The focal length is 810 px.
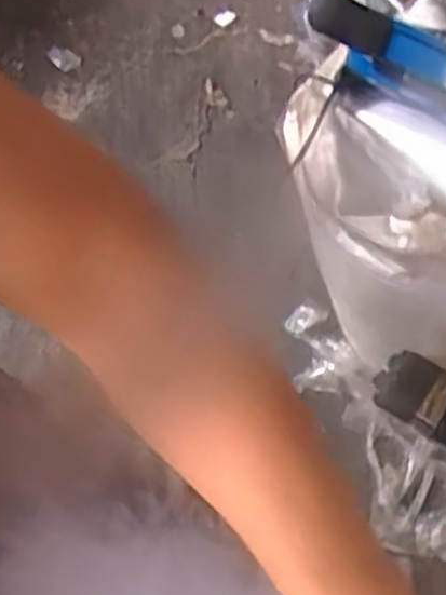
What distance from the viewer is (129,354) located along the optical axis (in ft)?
1.204

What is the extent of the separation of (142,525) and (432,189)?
0.382 m

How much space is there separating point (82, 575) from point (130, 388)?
5.67 inches

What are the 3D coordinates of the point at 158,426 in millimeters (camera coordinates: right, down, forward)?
(-29, 58, 381)

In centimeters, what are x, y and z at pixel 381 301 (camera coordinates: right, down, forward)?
(15.4, 0.4, 77.7)

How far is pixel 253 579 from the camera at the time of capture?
0.491 m

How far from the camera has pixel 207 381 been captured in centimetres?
35.6

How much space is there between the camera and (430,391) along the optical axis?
51.0 cm

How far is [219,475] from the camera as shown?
1.230ft

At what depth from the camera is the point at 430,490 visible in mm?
986

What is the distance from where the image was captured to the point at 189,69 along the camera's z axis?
1.270 meters

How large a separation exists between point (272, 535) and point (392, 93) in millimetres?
515

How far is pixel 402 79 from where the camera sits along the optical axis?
748 millimetres

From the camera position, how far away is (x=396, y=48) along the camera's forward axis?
2.180 feet

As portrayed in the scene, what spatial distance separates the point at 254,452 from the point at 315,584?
0.064 m

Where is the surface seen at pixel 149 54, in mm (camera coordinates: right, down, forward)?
(-114, -384, 1283)
